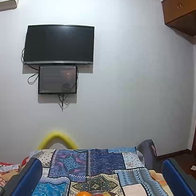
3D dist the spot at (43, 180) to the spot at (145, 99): 1.52 m
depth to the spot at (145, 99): 1.76 m
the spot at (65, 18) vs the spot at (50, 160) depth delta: 0.78 m
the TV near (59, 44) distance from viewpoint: 1.40 m
